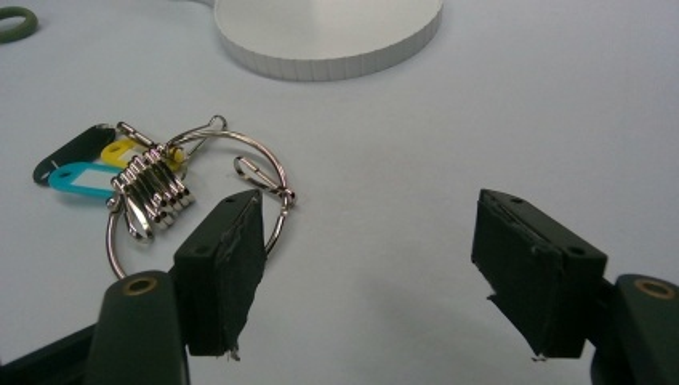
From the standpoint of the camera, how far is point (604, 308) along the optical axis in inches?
2.55

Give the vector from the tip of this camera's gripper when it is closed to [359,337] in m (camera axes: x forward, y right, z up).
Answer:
(0.021, -0.001, -0.049)

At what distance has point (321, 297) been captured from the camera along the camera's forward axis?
0.143 metres

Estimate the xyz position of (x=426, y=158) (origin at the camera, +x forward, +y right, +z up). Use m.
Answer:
(0.179, 0.045, 0.018)

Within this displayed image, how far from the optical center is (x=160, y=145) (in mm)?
181

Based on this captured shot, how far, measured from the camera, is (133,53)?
10.01 inches

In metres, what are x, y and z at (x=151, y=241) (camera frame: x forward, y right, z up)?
(0.161, -0.087, -0.023)

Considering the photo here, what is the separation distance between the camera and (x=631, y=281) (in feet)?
0.208

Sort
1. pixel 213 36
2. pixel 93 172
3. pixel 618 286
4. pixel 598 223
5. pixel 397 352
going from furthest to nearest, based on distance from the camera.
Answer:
pixel 213 36 → pixel 93 172 → pixel 598 223 → pixel 397 352 → pixel 618 286

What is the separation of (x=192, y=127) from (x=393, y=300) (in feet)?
0.494

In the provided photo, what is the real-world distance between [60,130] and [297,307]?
0.189 meters

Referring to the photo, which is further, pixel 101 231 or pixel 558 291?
pixel 101 231

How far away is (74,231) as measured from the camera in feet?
0.556

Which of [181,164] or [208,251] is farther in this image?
[181,164]

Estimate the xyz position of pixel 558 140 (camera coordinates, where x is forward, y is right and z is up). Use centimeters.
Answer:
(18.0, 11.4, 2.7)

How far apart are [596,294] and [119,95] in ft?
0.870

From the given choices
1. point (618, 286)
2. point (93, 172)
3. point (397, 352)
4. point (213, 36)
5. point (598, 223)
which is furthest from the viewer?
point (213, 36)

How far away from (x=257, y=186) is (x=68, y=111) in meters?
0.148

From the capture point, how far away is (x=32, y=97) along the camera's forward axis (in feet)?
0.765

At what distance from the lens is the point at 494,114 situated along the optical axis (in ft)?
0.634

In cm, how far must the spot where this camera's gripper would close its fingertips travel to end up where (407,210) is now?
5.5

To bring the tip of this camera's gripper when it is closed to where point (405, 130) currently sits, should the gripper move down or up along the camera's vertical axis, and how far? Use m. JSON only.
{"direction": "up", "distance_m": 0.040}

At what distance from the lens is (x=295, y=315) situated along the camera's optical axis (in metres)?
0.139

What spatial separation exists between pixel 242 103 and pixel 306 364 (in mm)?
153

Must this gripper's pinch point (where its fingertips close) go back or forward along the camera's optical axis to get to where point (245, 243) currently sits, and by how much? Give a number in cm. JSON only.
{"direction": "back", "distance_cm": 3.2}

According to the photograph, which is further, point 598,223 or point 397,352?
point 598,223

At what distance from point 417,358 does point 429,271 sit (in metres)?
0.034
